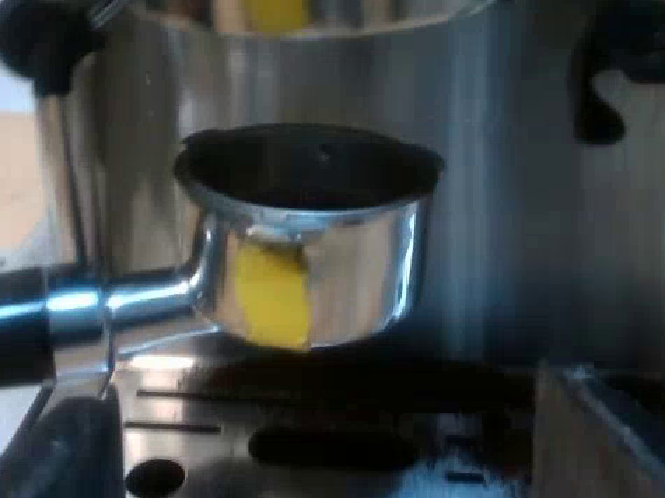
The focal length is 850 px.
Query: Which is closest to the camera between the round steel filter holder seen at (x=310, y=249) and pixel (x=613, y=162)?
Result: The round steel filter holder seen at (x=310, y=249).
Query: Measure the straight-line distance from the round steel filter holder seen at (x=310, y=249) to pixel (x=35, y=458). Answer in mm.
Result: 97 mm.
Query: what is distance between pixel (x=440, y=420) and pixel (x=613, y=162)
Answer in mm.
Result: 104 mm.
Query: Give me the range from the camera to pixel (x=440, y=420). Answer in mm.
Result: 298 mm.
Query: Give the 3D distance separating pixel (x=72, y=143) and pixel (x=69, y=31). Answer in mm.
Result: 36 mm.
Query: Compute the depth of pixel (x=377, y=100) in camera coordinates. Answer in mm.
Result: 276 mm.
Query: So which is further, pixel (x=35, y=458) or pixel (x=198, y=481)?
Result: Pixel (x=198, y=481).
